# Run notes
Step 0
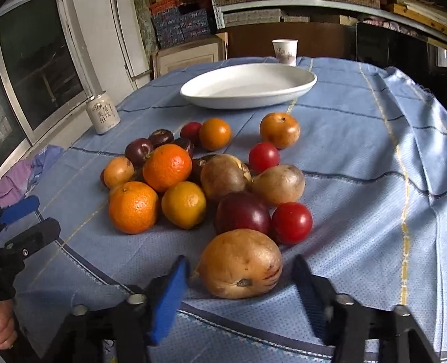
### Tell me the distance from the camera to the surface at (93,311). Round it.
About 6 cm.

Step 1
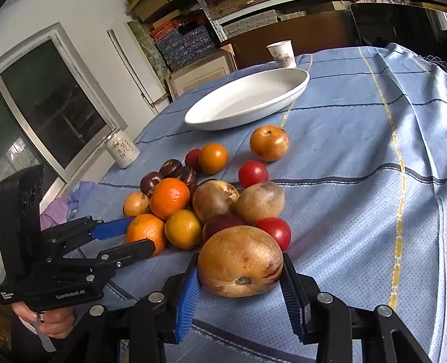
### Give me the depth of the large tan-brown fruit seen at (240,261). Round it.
9 cm from the camera.

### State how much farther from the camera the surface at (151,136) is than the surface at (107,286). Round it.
Roughly 39 cm farther from the camera.

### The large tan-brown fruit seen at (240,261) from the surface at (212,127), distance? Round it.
It comes to 27 cm.

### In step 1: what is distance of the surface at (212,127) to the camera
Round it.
Depth: 33 cm.

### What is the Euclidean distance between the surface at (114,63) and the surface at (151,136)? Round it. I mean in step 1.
Approximately 127 cm.

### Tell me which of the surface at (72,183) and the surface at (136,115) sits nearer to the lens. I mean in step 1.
The surface at (72,183) is nearer the lens.

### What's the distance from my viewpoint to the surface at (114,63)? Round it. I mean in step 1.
The surface at (114,63) sits about 130 cm away.

